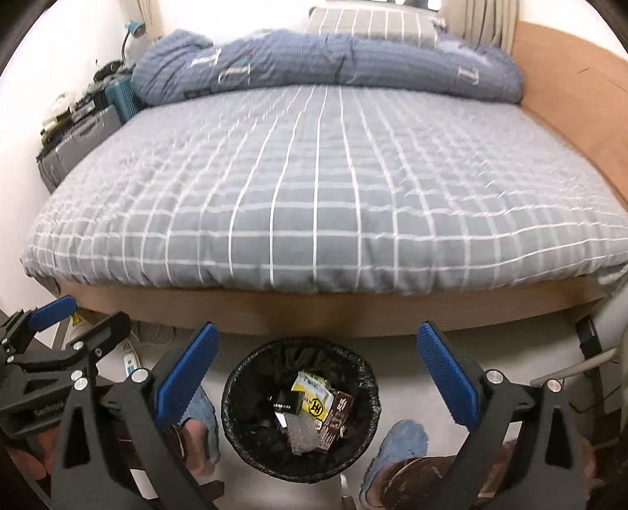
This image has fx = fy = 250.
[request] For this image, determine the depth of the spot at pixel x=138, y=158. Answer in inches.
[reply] 17.8 inches
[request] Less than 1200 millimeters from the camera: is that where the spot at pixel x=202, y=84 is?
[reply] Yes
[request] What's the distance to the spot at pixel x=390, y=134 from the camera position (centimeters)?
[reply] 43.6 centimeters
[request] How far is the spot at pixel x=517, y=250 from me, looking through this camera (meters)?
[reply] 0.254 meters
